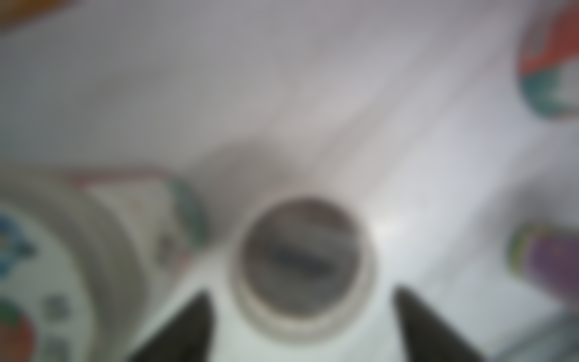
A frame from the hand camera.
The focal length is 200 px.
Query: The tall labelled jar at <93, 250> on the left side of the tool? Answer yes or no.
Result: yes
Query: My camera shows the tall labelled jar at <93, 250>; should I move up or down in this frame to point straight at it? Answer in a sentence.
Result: Go up.
